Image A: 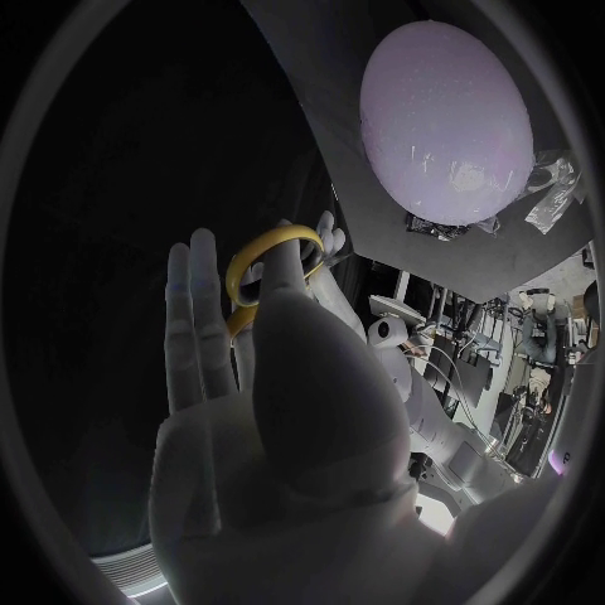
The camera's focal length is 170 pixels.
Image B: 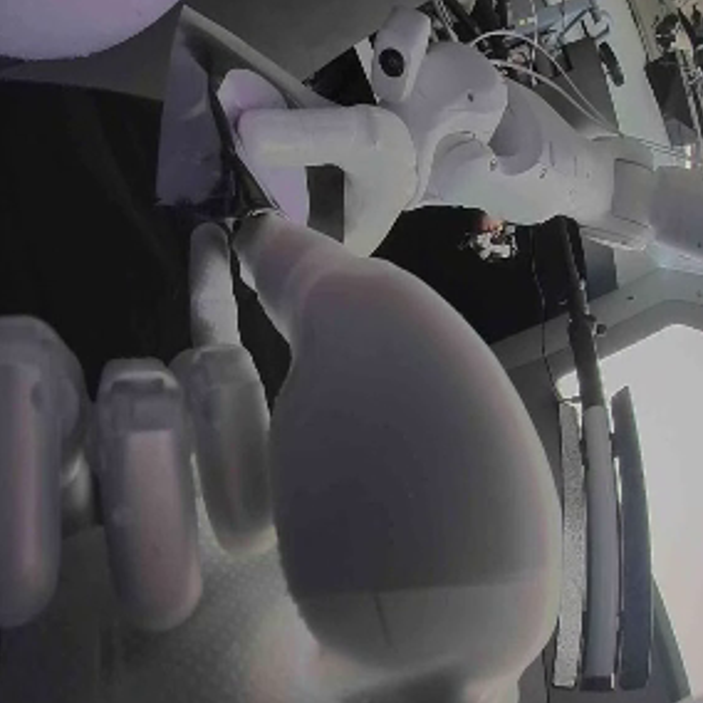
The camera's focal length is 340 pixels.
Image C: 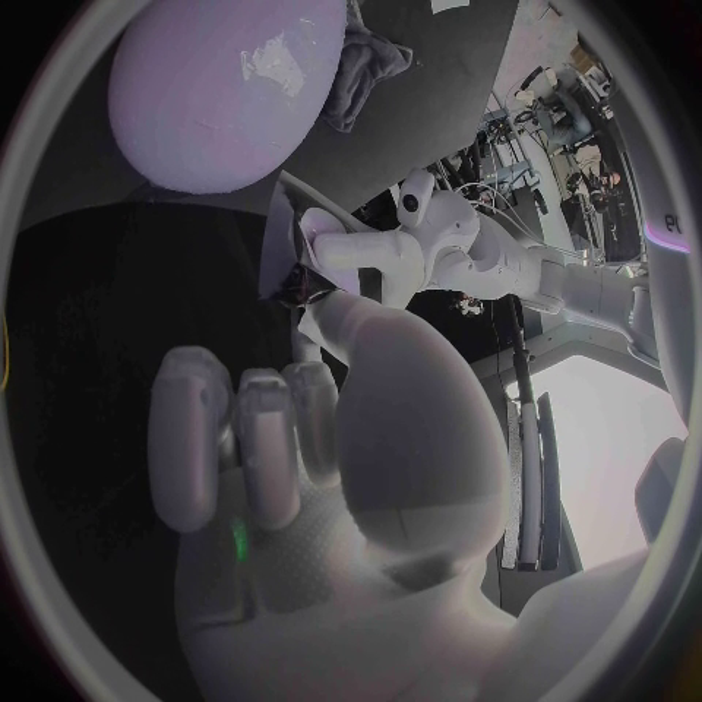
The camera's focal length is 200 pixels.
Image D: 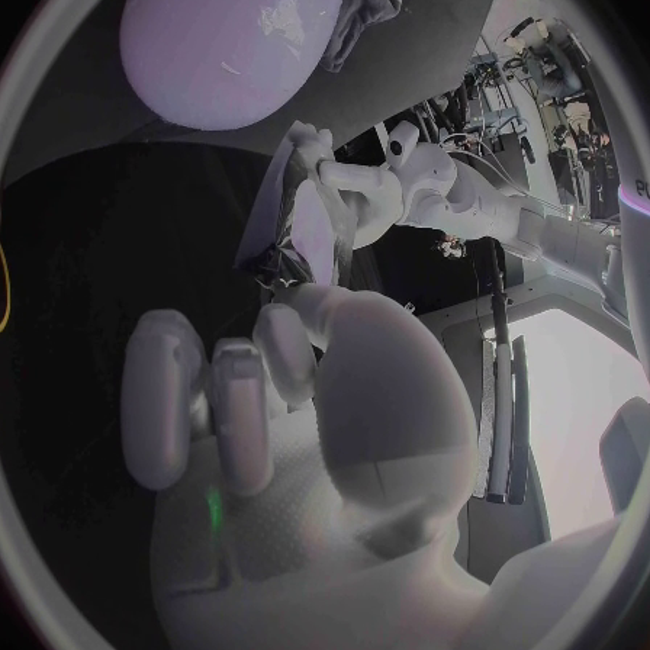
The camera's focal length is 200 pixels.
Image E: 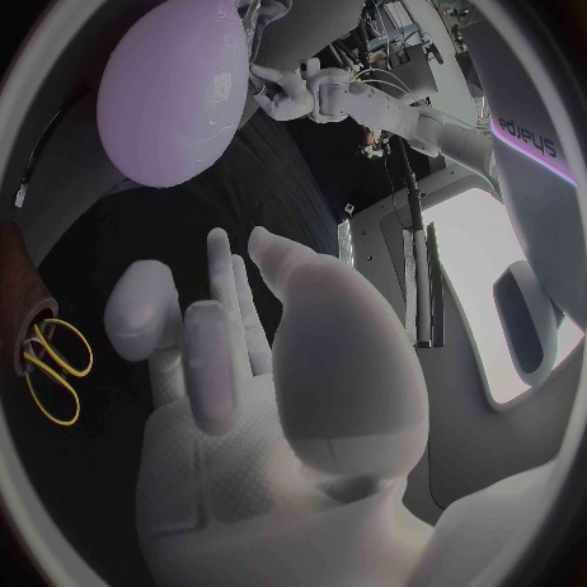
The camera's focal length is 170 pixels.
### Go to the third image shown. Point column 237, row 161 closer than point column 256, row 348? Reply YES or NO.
YES

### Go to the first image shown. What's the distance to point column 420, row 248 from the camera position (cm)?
44.1 centimeters

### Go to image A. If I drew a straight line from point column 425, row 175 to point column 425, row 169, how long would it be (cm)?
0.5 centimeters

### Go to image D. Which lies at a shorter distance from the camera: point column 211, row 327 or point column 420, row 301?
point column 211, row 327

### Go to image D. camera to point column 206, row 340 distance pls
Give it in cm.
55.6 centimeters

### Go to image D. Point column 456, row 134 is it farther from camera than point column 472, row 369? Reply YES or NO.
NO

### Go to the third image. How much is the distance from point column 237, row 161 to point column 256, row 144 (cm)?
1.6 centimeters

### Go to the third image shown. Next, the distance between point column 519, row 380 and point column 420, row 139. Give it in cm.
62.4 centimeters

